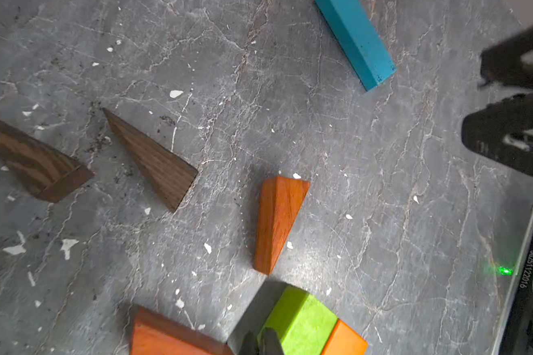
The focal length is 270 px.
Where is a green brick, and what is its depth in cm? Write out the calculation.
Location: (302, 321)
Edge pixels: (264, 324), (320, 352)
Apparent size = sqrt((320 - 264)**2 + (352 - 324)**2) = 63 px
True size ~ 3.8 cm
Depth = focal length * true size / apparent size = 270 * 3.8 / 63 = 16.3 cm
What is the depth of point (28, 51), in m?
0.16
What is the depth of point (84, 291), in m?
0.15
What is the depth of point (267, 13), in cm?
21.6
